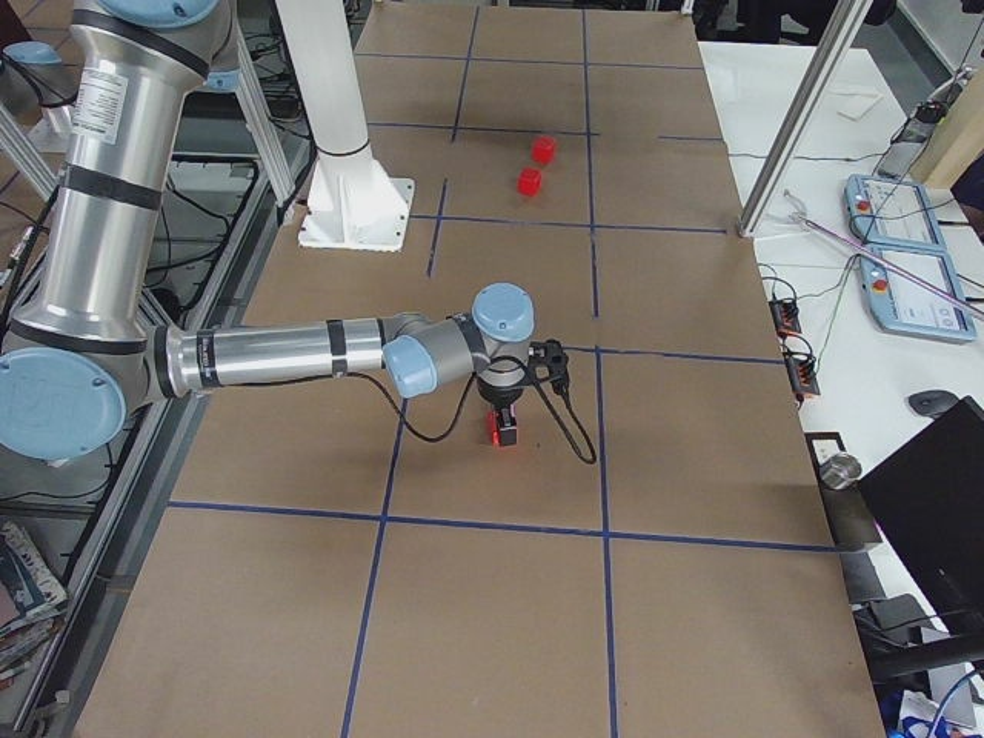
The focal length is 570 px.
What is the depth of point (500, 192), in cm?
155.2
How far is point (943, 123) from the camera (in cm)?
162.0
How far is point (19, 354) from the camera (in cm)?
52.0
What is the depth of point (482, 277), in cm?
136.0
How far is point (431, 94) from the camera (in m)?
1.82
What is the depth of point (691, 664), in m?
0.89
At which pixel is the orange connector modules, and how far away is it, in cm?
(800, 366), 129.3 cm
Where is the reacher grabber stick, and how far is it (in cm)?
(803, 216), 164.8 cm
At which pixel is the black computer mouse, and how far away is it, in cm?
(932, 403), 125.9 cm
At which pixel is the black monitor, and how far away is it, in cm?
(927, 501), 85.6 cm
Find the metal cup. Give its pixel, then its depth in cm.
(837, 472), 108.4 cm
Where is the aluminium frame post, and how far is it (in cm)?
(834, 40), 104.4 cm
